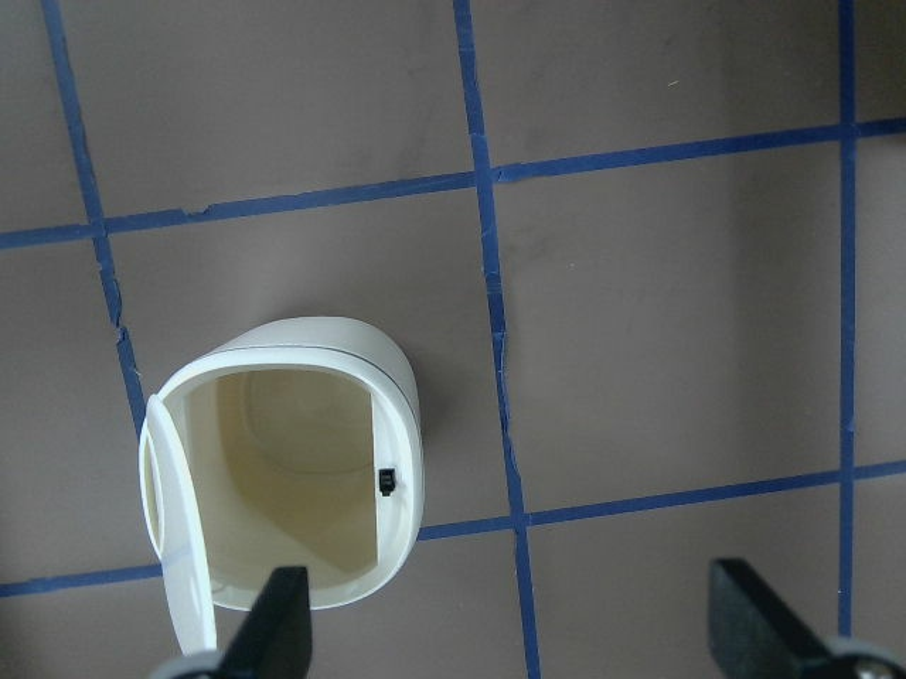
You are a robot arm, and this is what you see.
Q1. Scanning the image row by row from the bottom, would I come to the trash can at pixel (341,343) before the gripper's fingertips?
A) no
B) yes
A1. A

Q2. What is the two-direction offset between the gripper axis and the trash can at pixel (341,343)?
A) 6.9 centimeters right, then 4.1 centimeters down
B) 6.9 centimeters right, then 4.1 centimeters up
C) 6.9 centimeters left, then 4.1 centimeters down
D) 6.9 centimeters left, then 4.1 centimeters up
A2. D

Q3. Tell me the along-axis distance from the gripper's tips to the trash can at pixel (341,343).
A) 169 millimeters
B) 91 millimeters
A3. A

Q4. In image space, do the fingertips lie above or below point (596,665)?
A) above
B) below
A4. A

